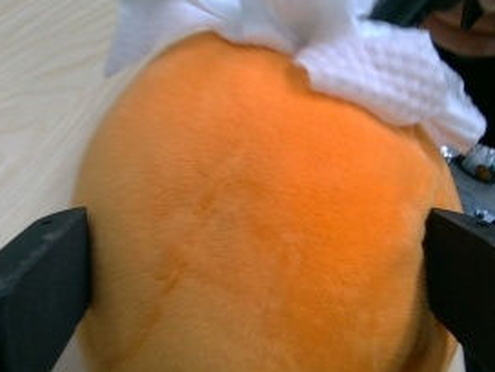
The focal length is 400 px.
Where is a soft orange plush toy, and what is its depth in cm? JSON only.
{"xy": [259, 194], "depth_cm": 8.4}
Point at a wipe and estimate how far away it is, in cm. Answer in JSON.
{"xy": [372, 62], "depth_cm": 9.0}
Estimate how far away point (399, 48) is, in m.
0.089
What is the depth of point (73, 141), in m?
0.202
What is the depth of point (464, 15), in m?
0.151
